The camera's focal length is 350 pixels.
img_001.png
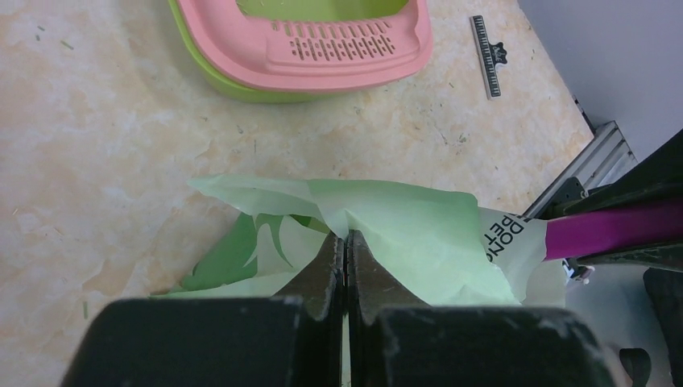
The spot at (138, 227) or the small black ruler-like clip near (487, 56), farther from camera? small black ruler-like clip near (487, 56)
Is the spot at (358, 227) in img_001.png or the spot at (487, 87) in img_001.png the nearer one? spot at (358, 227) in img_001.png
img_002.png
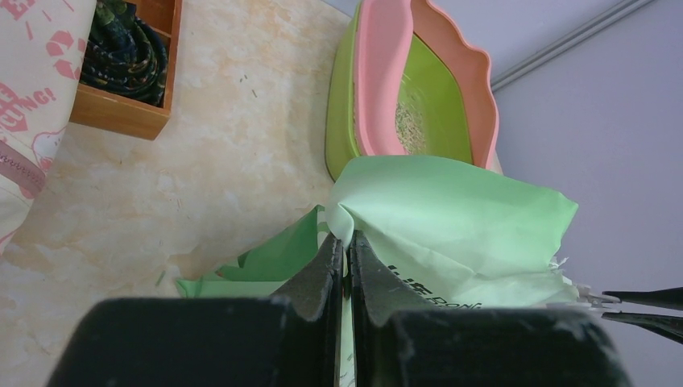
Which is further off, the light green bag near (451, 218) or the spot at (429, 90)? spot at (429, 90)
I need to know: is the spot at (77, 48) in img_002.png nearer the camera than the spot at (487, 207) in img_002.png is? no
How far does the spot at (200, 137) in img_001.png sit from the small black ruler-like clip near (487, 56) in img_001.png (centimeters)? 47.1
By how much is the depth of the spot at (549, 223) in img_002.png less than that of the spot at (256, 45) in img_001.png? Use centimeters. 14.8
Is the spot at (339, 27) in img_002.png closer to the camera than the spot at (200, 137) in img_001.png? no
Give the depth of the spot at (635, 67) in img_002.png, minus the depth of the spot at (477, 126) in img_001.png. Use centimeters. 22.6
